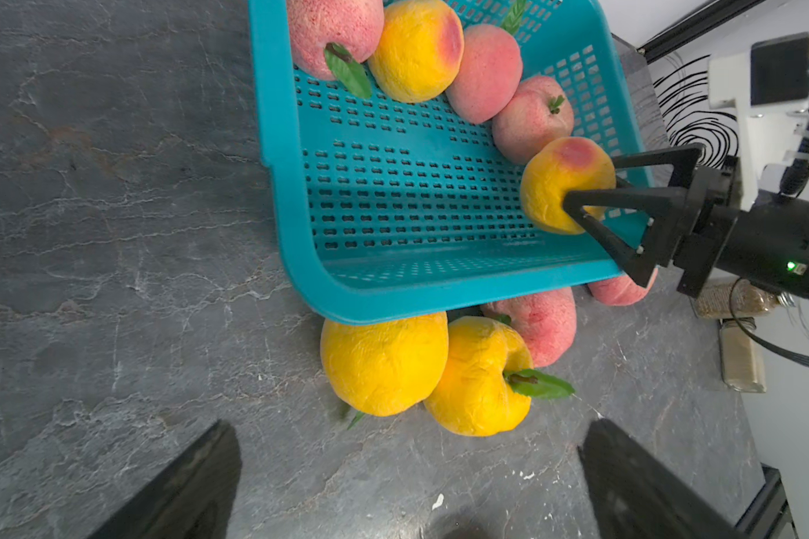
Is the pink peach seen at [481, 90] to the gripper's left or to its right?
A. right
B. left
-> A.
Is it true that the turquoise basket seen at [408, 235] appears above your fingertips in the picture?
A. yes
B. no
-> A.
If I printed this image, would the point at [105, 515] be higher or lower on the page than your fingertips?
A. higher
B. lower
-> B.
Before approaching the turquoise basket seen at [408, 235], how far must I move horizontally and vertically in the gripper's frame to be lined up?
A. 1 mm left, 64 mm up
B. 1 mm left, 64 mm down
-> B.
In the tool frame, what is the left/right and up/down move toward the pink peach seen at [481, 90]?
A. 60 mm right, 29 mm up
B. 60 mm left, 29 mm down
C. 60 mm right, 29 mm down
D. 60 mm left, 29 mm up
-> A.
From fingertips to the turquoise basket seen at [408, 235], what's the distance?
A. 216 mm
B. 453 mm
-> A.
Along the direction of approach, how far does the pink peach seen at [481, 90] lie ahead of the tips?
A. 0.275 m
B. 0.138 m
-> A.
